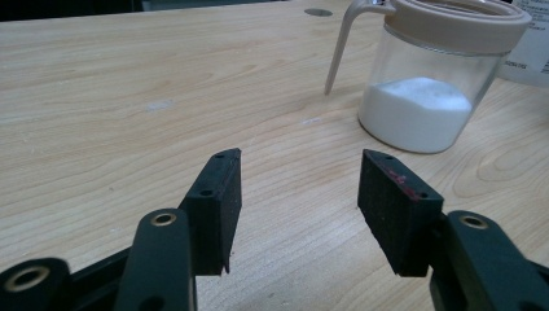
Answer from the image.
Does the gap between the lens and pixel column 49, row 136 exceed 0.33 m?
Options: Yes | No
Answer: No
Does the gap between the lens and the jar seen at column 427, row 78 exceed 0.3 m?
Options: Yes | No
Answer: No
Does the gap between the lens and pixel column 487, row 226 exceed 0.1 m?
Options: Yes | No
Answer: No
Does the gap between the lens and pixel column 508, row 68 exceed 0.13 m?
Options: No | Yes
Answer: Yes
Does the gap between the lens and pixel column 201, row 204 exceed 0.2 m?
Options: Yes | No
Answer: No
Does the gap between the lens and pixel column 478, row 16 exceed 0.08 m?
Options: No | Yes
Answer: Yes
